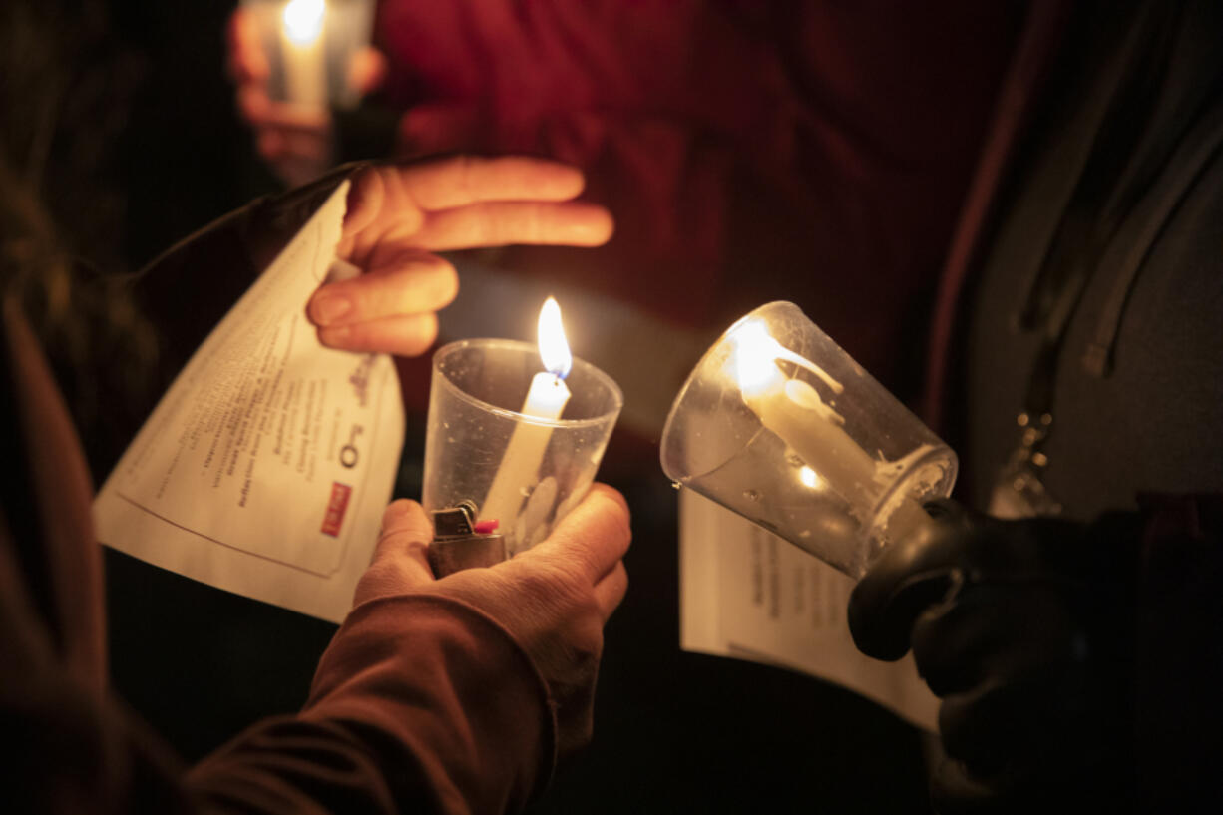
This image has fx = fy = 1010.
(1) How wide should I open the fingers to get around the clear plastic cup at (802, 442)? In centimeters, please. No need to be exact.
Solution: 6 cm.
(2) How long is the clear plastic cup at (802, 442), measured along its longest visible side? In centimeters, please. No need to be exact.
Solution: 9 cm.
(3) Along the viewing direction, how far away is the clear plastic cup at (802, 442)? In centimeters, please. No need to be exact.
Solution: 31 cm.
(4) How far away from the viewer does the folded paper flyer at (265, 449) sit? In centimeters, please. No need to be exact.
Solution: 36 cm.
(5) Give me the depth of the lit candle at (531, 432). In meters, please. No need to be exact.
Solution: 0.33 m.
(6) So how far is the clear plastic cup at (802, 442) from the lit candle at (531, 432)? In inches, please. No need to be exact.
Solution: 3 in.
